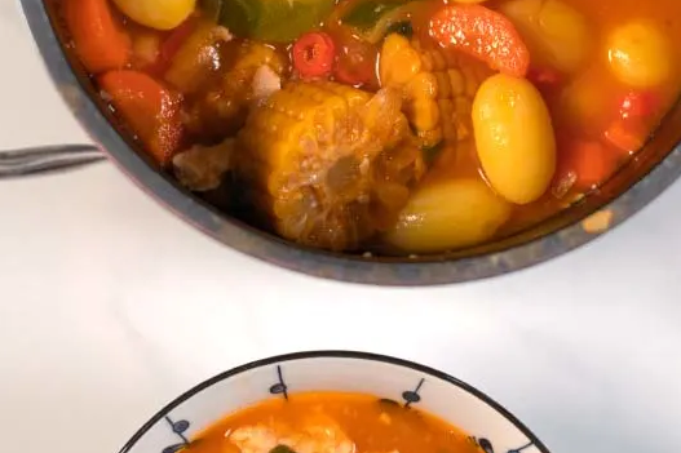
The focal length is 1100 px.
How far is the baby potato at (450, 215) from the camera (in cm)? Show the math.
Endpoints: (392, 226), (512, 211)
Actual span: about 3.7 cm
Span in pixels = sqrt((512 - 392)^2 + (226 - 211)^2) = 121 px
Distance = focal length * actual span / span in pixels = 1100 * 3.7 / 121 = 33.6 cm
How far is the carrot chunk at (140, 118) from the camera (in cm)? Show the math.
Endpoints: (100, 76), (172, 160)
Actual span: about 3.3 cm
Span in pixels = sqrt((172 - 100)^2 + (160 - 76)^2) = 111 px
Distance = focal length * actual span / span in pixels = 1100 * 3.3 / 111 = 32.7 cm
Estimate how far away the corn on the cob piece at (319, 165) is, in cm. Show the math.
Endpoints: (240, 161), (422, 161)
Actual span: about 5.5 cm
Span in pixels = 422 - 240 = 182 px
Distance = focal length * actual span / span in pixels = 1100 * 5.5 / 182 = 33.2 cm
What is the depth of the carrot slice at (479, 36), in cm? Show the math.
Endpoints: (432, 16), (530, 61)
Actual span: about 3.3 cm
Span in pixels = sqrt((530 - 432)^2 + (61 - 16)^2) = 108 px
Distance = focal length * actual span / span in pixels = 1100 * 3.3 / 108 = 33.6 cm
